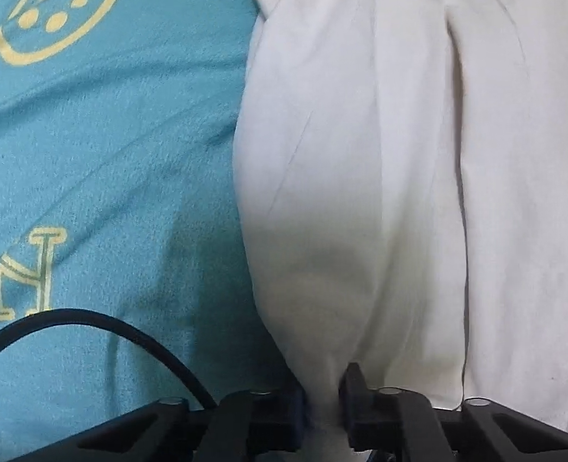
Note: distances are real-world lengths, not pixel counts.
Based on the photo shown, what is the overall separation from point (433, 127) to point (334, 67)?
0.154 feet

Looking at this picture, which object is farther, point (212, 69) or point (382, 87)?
point (212, 69)

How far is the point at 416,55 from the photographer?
158mm

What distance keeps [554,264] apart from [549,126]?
0.069m

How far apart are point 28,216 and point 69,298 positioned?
4.3 cm

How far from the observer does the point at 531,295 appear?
0.155 metres

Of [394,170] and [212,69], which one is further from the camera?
[212,69]

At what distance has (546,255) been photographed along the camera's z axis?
0.518 ft

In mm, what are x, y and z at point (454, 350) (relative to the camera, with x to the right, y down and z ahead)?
(73, 50, 158)

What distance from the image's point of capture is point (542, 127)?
0.542 ft

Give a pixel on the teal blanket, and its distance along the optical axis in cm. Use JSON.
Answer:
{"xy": [93, 159], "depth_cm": 16.9}

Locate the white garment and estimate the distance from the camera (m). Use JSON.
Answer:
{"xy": [431, 159], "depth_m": 0.155}

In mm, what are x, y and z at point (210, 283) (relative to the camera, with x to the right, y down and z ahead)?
(-32, 22, 172)

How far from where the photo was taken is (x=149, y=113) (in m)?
0.174

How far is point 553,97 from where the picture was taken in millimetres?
168

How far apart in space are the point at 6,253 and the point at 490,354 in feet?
0.738

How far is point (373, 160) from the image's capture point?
5.76 inches

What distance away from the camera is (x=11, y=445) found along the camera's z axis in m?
0.150
